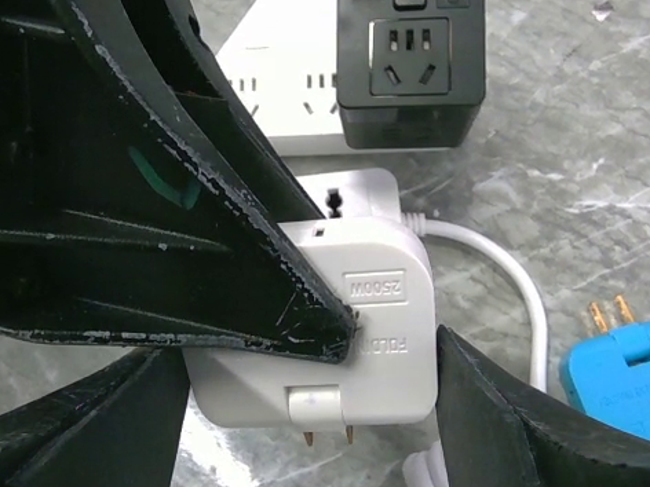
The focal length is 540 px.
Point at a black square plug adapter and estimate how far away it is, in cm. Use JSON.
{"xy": [409, 19], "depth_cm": 21.3}
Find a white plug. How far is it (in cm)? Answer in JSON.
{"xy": [372, 260], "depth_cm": 12.1}
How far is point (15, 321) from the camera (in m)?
0.113
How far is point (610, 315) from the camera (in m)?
0.261
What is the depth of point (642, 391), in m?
0.234
